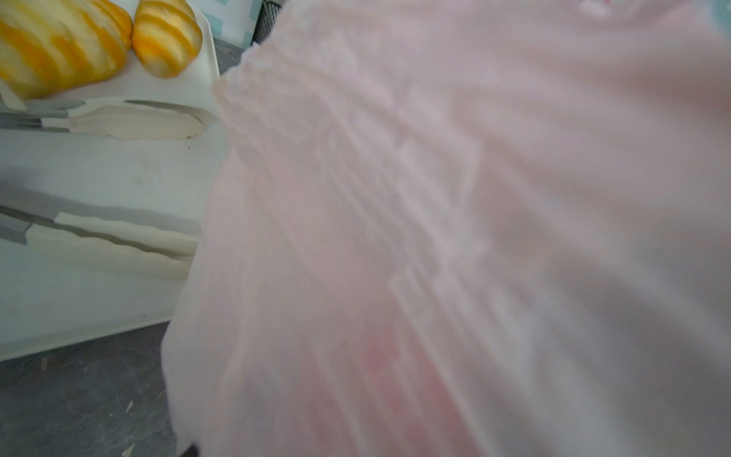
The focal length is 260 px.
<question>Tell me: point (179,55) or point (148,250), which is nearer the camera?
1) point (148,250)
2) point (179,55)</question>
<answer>1</answer>
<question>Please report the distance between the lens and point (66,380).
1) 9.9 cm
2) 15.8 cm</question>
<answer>2</answer>
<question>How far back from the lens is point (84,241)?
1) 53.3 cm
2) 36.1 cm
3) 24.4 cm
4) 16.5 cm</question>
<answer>4</answer>
